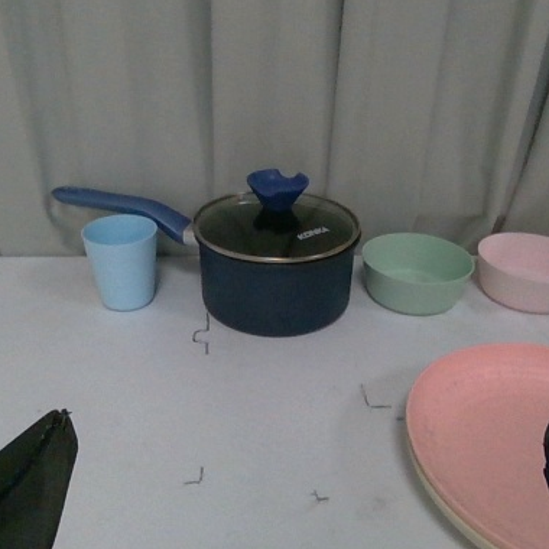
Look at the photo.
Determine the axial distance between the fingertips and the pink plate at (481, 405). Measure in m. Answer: Close to 0.284 m.
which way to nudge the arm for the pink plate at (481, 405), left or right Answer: Right, as far as I can tell.
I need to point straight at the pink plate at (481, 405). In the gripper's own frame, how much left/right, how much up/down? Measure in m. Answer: Move the gripper 0.185 m right and 0.244 m down.
